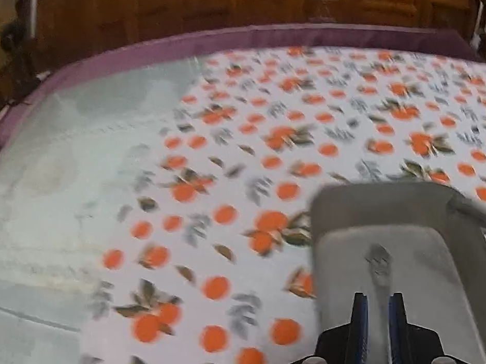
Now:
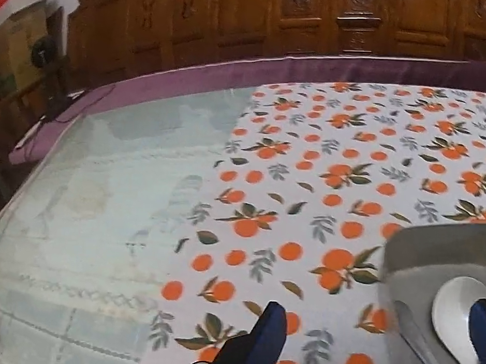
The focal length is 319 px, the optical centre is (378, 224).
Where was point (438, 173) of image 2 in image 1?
[385, 135]
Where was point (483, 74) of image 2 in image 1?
[449, 42]
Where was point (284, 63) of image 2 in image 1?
[247, 33]
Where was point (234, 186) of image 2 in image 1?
[177, 153]
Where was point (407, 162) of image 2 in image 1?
[353, 123]
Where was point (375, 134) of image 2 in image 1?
[324, 96]
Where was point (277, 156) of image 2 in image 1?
[223, 121]
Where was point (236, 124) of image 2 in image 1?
[187, 92]
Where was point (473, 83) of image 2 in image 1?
[436, 49]
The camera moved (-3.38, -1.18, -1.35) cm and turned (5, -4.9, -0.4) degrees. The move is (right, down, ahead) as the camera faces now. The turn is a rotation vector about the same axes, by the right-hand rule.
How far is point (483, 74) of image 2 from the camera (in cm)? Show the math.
Same point in image 1: (449, 42)
Lens distortion: too large to triangulate
Depth ≈ 102.6 cm
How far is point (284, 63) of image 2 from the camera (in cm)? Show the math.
Same point in image 1: (247, 33)
Lens distortion: too large to triangulate
Depth ≈ 98.2 cm
